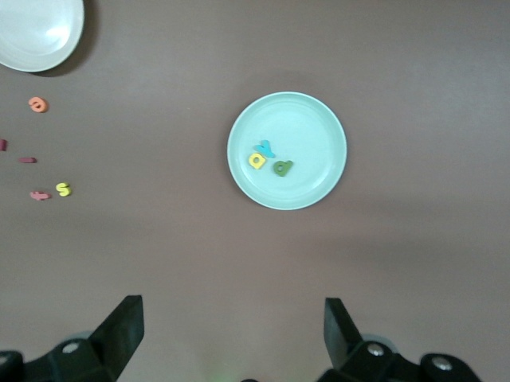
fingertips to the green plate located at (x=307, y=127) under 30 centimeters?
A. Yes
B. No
B
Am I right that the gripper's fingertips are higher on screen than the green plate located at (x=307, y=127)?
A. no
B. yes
A
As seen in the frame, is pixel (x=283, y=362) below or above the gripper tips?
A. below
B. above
A
